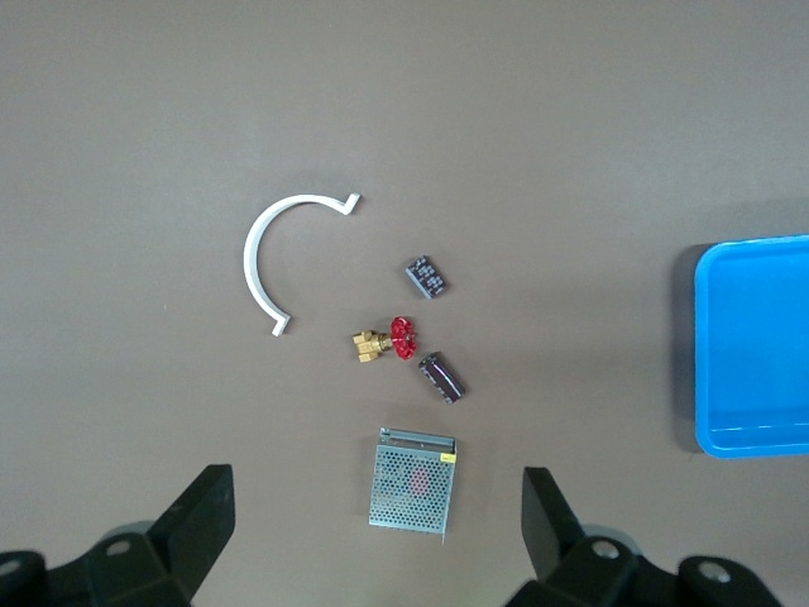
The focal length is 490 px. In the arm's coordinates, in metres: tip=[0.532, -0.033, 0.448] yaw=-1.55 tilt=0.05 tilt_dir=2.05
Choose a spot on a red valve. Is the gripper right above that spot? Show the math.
Red valve: pixel (402, 335)
Where the gripper would land: (417, 317)
Gap right in the picture ≈ -0.017 m
Gap up in the picture ≈ -0.015 m
Picture right, in the arm's axes = (cos(yaw), sin(yaw)) = (cos(-1.55), sin(-1.55)) = (0.021, -1.000)
Picture up, in the arm's axes = (-sin(yaw), cos(yaw)) = (1.000, 0.021)
Move = gap right × picture right + gap up × picture up = -0.017 × (0.021, -1.000) + (-0.015) × (1.000, 0.021) = (-0.015, 0.017) m
New position = tip + move = (0.532, -0.033) + (-0.015, 0.017) = (0.517, -0.016) m
Length of the move = √((-0.015)² + 0.017²) = 0.023 m
Lined up (within 0.02 m)? 0.023 ≥ 0.02, so no
